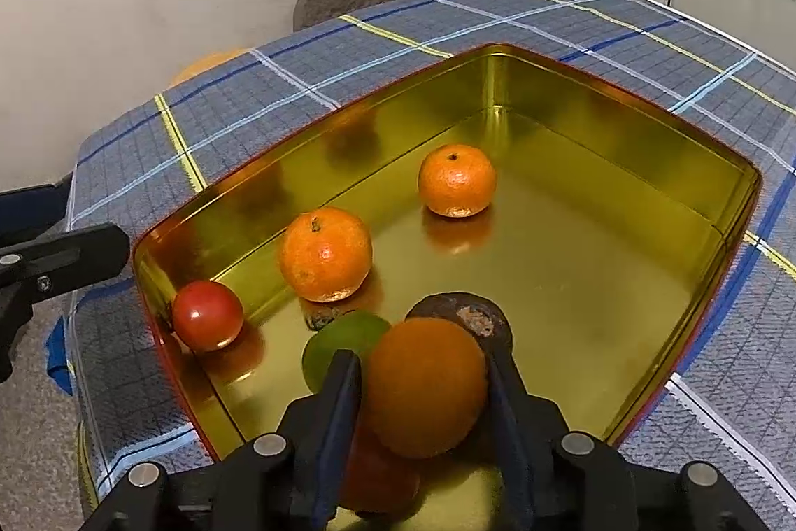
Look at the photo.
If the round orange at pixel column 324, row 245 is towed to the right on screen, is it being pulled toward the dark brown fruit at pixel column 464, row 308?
yes
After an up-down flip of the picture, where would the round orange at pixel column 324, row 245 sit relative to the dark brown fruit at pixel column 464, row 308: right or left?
left
